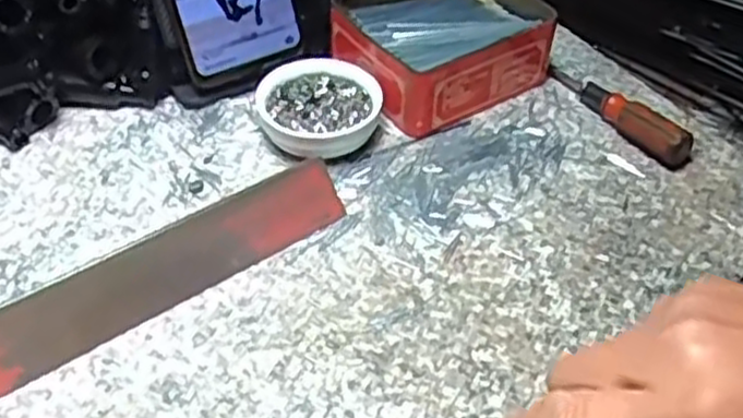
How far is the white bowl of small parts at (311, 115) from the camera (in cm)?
48.8
